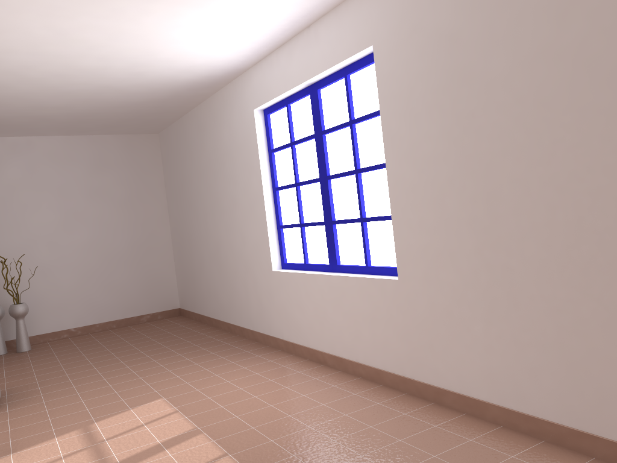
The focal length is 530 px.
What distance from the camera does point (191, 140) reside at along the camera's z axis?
243 inches

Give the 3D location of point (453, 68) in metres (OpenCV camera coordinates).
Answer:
(0.74, -0.83, 2.71)

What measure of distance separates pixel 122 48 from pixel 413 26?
211cm

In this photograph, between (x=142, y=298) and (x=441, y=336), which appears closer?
(x=441, y=336)

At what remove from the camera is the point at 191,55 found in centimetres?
414

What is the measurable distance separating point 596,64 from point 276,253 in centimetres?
315

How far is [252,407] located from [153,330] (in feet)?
11.1

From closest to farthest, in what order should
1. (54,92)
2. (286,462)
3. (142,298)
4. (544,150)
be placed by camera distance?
(544,150)
(286,462)
(54,92)
(142,298)

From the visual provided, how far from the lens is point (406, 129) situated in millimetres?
3061

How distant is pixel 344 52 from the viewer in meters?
3.48

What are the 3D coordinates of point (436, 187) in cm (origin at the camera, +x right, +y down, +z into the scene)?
(70, -24, 291)

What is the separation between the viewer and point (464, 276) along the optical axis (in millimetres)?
2805

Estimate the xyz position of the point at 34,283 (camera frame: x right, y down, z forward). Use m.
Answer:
(-3.32, 0.63, 6.46)

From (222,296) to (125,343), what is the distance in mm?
1152

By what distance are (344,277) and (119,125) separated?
4.02 m

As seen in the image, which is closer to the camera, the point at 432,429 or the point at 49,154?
the point at 432,429

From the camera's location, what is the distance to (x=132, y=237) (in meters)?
7.06

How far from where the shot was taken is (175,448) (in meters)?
2.87

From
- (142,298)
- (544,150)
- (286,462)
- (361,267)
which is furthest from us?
(142,298)

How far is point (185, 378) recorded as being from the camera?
4.21 metres

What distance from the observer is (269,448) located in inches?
108

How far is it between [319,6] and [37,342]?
17.3ft

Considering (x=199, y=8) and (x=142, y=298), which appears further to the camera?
(x=142, y=298)
